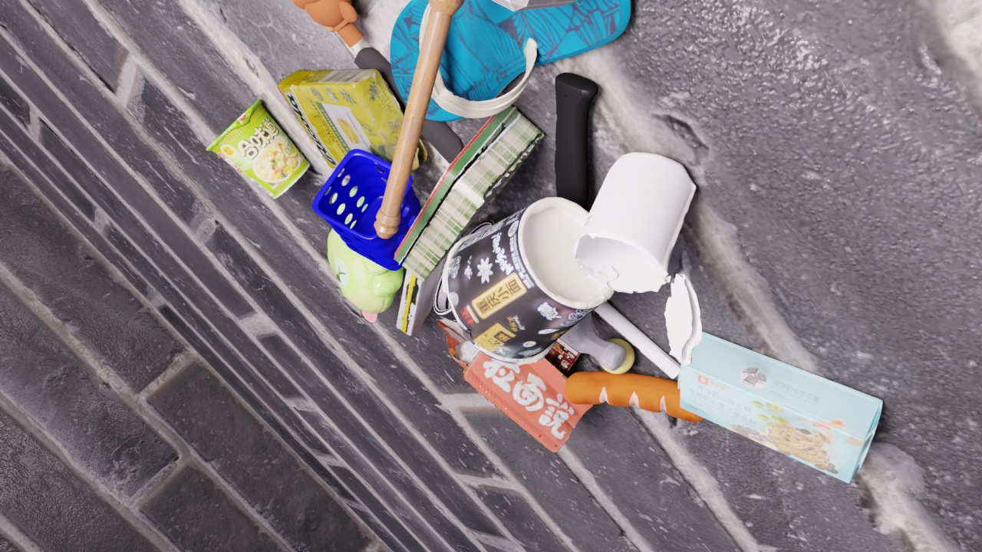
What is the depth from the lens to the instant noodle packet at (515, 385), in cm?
92.8
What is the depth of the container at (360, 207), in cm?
78.0
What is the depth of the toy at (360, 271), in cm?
93.8
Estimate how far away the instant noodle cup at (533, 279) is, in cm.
63.8
